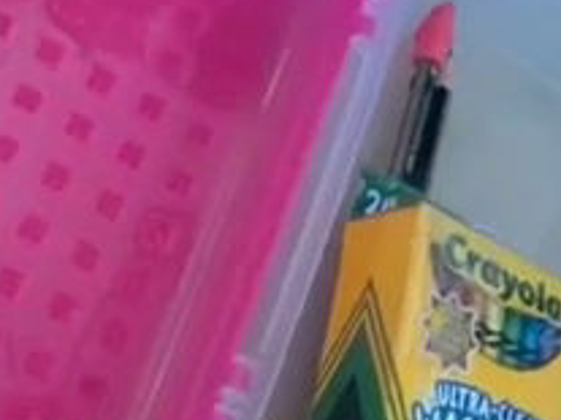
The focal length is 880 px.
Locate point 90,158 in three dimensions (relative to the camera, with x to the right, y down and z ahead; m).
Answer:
(-0.055, -0.015, 0.252)

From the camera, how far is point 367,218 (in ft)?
0.864

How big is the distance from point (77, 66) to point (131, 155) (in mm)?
31

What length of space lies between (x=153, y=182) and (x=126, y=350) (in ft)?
0.166

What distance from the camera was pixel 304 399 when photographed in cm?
25.9

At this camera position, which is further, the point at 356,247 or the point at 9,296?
the point at 356,247

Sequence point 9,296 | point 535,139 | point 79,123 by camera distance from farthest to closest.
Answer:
point 535,139
point 79,123
point 9,296

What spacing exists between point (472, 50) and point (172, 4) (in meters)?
0.114

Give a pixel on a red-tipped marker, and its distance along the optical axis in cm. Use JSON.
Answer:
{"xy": [426, 77], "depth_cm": 30.9}

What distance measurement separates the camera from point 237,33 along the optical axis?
0.942 feet

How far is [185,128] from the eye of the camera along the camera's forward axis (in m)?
0.269

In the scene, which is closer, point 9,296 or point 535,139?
point 9,296

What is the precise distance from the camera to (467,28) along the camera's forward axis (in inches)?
13.27

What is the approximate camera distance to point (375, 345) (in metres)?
0.242

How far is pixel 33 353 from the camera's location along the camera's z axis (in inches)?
9.00

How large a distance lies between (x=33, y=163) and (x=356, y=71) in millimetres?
98

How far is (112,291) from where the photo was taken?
244 mm

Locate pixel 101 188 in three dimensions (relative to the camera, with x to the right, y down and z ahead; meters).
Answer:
(-0.052, -0.007, 0.251)
